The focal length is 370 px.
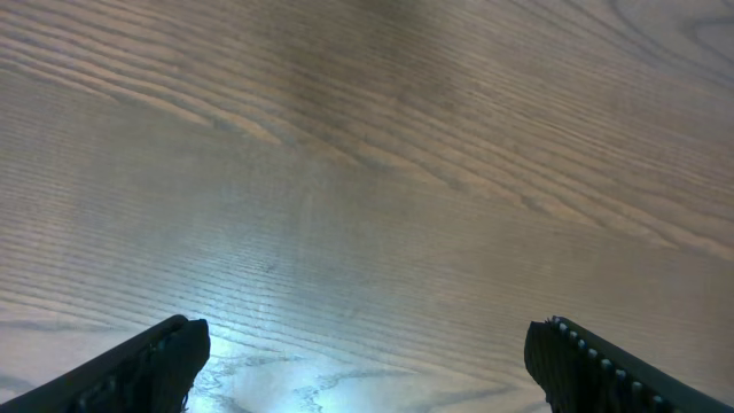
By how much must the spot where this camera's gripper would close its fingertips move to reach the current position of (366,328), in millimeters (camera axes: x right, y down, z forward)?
(-2, 80, 253)

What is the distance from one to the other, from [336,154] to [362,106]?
51 mm

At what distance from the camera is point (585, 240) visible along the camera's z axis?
394 mm

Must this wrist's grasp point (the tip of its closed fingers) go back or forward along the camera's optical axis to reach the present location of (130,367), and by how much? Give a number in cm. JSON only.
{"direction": "back", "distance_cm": 2.3}

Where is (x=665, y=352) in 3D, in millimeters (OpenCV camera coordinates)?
(336, 165, 418)

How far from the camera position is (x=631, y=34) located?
1.315 feet

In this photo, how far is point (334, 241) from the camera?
0.340m

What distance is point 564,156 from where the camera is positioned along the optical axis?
38.7 cm

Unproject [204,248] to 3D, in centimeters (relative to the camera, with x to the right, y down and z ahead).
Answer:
(-14.1, 3.5, 31.8)

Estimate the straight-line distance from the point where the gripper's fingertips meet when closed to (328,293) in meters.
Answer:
0.252

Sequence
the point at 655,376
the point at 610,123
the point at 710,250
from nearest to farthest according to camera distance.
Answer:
1. the point at 655,376
2. the point at 610,123
3. the point at 710,250

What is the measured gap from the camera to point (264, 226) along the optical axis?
32.7cm

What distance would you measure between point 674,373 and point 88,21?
2.227 ft

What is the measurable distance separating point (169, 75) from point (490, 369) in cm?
40.5

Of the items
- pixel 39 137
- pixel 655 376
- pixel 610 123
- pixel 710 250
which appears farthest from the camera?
pixel 710 250

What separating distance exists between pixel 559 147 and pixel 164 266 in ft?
1.289

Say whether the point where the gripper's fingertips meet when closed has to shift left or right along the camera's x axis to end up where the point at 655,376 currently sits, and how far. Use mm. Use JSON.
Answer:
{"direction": "right", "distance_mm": 52}

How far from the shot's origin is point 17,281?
291 millimetres

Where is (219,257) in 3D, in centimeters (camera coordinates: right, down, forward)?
(-12.9, 4.4, 32.1)

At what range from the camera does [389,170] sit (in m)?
0.349

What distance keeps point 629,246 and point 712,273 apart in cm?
12.2

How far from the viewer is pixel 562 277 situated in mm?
389

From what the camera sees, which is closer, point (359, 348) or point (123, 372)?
point (123, 372)

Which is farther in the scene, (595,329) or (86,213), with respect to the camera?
(595,329)

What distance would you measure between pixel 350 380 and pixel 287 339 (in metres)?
0.072

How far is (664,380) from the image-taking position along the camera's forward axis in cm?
6.4

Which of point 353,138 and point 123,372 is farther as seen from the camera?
point 353,138
